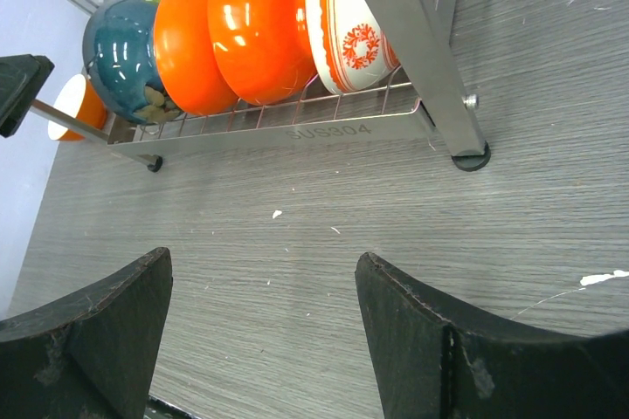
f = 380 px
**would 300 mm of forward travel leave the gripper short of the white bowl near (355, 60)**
Nope.

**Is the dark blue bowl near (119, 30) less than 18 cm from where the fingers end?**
Nope.

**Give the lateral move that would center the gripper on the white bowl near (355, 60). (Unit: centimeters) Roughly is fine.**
Right 5 cm.

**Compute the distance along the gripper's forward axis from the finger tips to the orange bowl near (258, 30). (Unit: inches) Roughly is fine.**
7 in.

